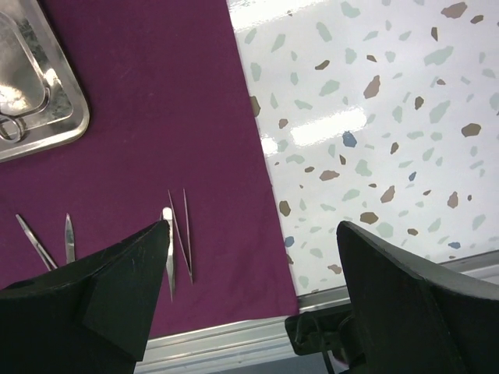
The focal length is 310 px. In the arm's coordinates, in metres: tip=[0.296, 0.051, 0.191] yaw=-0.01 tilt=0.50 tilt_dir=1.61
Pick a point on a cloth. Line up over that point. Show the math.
Cloth: pixel (157, 64)
Going straight down, the gripper lands at: (259, 144)
Error right in the picture ≈ -0.096 m
Error up in the picture ≈ 0.077 m
Picture right, in the arm's axes = (cos(yaw), sin(yaw)) = (cos(-0.01), sin(-0.01)) = (1.000, -0.010)
Picture up, in the arm's axes = (-sin(yaw), cos(yaw)) = (0.010, 1.000)
Move = error right * picture right + error up * picture up = -0.096 * (1.000, -0.010) + 0.077 * (0.010, 1.000) = (-0.095, 0.078) m
Target = tip + move = (0.296, 0.051) + (-0.095, 0.078) = (0.201, 0.129) m
Distance to move = sqrt((-0.095)^2 + 0.078^2) = 0.123 m
Lined up already (within 0.02 m)? 0.123 >= 0.02, so no
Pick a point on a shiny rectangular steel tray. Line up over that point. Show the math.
Shiny rectangular steel tray: pixel (44, 108)
Going straight down, the gripper lands at: (259, 144)
Error right in the picture ≈ -0.215 m
Error up in the picture ≈ 0.037 m
Picture right, in the arm's axes = (cos(yaw), sin(yaw)) = (cos(-0.01), sin(-0.01)) = (1.000, -0.010)
Picture up, in the arm's axes = (-sin(yaw), cos(yaw)) = (0.010, 1.000)
Move = error right * picture right + error up * picture up = -0.215 * (1.000, -0.010) + 0.037 * (0.010, 1.000) = (-0.215, 0.039) m
Target = tip + move = (0.296, 0.051) + (-0.215, 0.039) = (0.081, 0.090) m
Distance to move = sqrt((-0.215)^2 + 0.039^2) = 0.219 m
Lined up already (within 0.02 m)? 0.219 >= 0.02, so no
